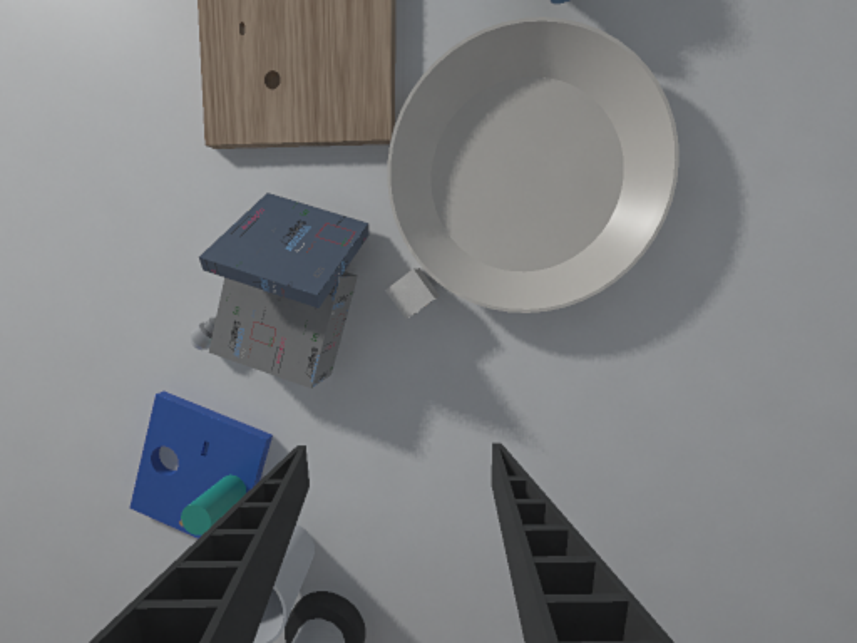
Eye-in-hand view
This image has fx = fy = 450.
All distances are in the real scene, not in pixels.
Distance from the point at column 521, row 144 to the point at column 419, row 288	0.160m
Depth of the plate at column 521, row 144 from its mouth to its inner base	0.027m
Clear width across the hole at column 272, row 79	0.017m
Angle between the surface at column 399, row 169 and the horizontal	40 deg
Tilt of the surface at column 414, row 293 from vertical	90 deg
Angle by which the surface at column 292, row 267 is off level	52 deg
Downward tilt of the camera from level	78 deg
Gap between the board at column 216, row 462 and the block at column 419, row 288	0.207m
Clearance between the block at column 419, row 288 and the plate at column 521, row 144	0.007m
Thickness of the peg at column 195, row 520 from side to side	0.032m
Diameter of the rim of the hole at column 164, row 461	0.035m
